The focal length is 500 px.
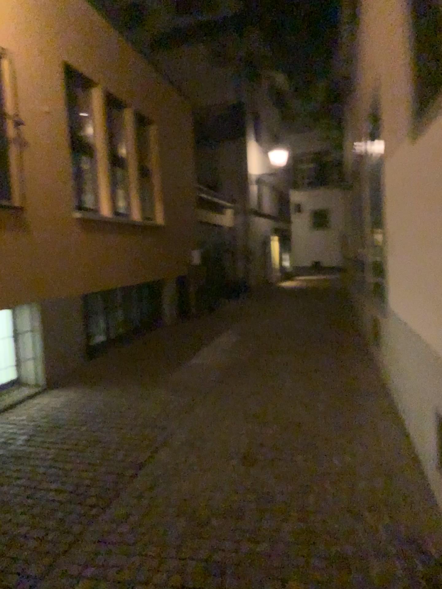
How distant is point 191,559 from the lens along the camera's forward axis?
2498mm

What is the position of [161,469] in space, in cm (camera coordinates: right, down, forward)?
(-42, 131, 357)

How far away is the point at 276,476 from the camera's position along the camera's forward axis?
3.32 meters

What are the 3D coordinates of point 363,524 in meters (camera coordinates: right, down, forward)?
(0.77, 1.27, 2.65)

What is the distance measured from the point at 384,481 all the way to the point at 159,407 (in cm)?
247

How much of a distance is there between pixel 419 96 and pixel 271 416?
2.85 m

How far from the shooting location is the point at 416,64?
3123mm

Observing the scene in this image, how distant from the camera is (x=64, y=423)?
4.54 metres

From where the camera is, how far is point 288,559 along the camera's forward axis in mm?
2424

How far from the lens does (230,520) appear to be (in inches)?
111

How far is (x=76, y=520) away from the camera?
9.69 ft

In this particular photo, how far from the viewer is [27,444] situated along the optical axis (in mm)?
4082

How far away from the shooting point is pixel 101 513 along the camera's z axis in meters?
3.02

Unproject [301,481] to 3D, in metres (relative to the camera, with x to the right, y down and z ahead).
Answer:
(0.53, 1.25, 3.22)
